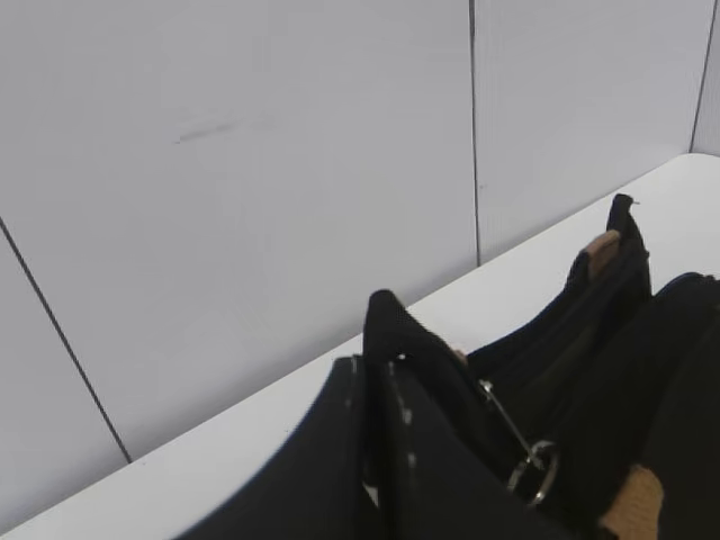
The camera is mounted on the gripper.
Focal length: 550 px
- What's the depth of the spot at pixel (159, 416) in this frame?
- around 0.461 meters
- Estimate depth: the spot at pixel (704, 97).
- around 0.778 meters
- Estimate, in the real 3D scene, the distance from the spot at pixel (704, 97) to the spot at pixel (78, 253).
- around 0.811 meters
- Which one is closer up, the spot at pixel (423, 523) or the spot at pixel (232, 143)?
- the spot at pixel (423, 523)
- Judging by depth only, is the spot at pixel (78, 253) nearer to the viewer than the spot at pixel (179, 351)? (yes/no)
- yes
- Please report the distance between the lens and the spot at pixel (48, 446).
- around 0.410 meters
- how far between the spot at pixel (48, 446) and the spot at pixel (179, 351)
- around 0.110 meters
